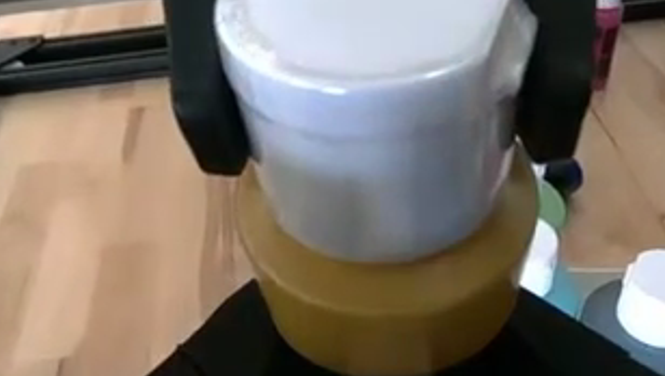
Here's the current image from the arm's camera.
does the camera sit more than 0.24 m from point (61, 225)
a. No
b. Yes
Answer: b.
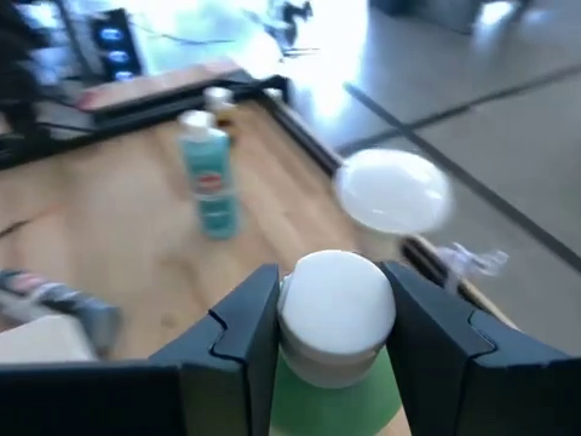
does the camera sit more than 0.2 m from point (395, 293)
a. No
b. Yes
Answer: a.
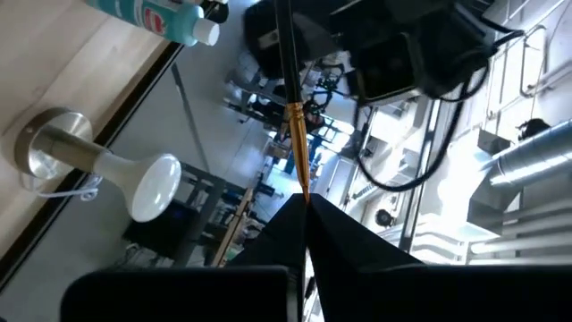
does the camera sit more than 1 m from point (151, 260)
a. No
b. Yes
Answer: b.
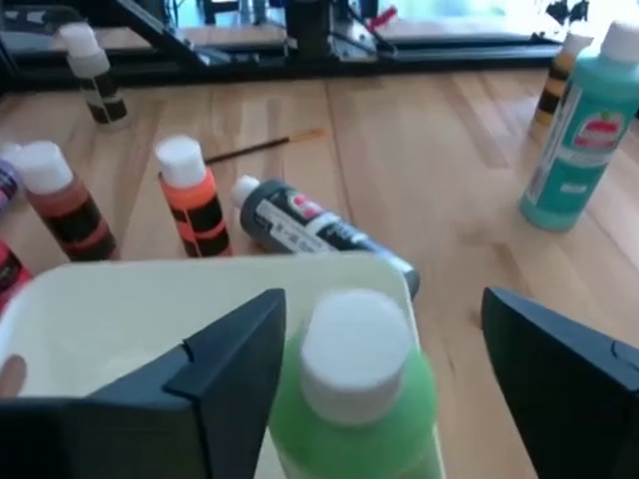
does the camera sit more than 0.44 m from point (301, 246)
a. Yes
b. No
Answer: b.
